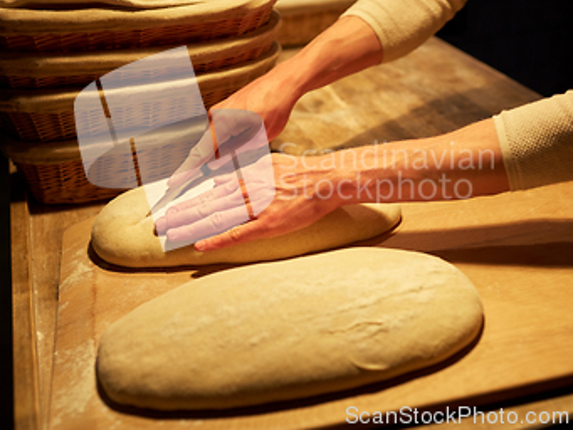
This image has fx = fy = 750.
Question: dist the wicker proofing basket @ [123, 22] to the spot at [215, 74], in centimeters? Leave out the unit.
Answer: 12.6

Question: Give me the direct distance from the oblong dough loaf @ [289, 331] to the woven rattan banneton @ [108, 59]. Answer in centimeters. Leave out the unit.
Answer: 36.9

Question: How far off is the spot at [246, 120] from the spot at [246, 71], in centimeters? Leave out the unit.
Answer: 9.2

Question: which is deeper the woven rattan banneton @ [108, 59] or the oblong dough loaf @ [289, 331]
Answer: woven rattan banneton

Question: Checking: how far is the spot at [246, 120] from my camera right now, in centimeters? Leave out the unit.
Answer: 84.1

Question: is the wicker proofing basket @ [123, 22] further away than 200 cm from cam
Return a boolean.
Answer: False

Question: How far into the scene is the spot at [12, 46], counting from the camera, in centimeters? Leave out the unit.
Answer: 81.4

